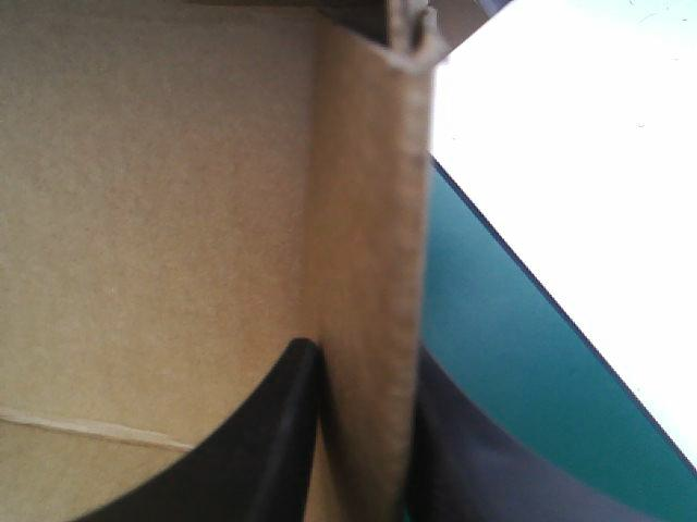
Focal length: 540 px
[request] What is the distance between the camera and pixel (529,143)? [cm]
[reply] approx. 22.8 centimeters
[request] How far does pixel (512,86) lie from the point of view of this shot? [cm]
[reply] approx. 22.6 centimeters
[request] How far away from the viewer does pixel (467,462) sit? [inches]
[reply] approx. 2.8 inches
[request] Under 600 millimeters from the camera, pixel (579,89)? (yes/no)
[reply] yes
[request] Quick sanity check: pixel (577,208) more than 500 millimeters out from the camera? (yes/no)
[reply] no
